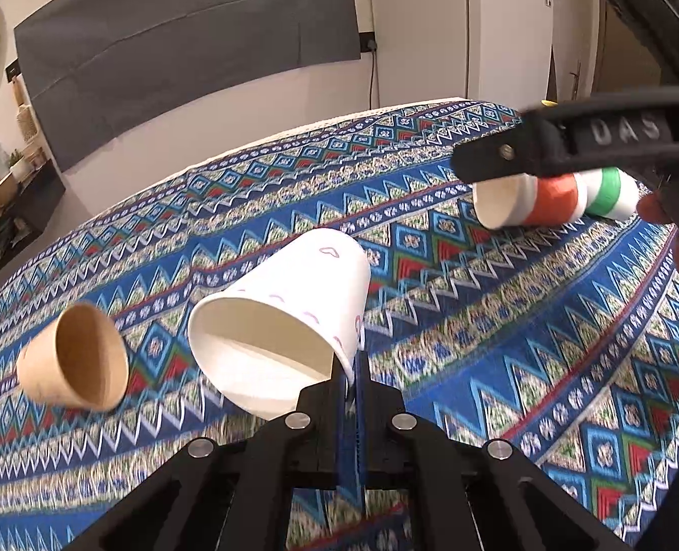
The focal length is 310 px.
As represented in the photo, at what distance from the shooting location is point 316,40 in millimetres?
866

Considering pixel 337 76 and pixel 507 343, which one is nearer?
pixel 507 343

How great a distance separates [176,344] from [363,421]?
6.44 inches

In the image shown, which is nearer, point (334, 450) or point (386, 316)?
point (334, 450)

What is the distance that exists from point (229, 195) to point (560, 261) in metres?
0.333

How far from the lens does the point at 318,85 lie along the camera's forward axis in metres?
0.995

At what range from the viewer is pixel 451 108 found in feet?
1.498

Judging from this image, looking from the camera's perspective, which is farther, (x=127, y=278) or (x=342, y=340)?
(x=127, y=278)

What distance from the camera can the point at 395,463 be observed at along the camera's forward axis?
0.218 feet

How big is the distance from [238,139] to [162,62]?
1.357ft

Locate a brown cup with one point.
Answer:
[79, 353]

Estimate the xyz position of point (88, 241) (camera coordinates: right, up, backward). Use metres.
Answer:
(-0.319, 0.046, -0.297)

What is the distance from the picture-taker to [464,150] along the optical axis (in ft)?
0.395

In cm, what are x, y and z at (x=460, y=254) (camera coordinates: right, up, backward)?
(9.2, 1.6, -22.5)

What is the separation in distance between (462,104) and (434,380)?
51.0cm

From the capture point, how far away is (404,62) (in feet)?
2.959

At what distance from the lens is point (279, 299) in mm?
100

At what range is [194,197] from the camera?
0.313 meters
